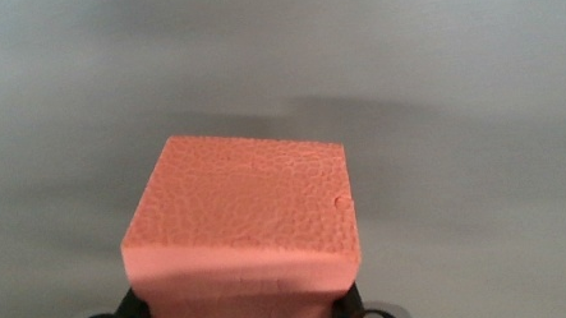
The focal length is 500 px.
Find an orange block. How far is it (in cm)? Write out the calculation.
Location: (242, 243)
Edges: (125, 269), (357, 269)
Span in the image = 357 - 125 = 232 px
Real span ≈ 5.8 cm
Distance = focal length · real span / span in the image = 500 · 5.8 / 232 = 12.5 cm
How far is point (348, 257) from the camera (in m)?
0.123
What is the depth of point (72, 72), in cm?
23.0
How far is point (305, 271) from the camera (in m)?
0.125
